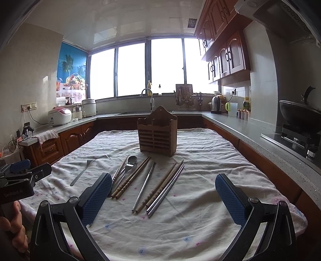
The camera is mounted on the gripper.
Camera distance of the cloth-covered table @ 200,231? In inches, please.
~6.2 in
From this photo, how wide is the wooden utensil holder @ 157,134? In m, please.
~0.158 m
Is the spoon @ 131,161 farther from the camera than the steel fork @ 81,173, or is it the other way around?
The spoon
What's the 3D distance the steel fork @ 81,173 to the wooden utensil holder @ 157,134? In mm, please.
~310 mm
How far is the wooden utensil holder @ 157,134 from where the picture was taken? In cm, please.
~46.5 cm
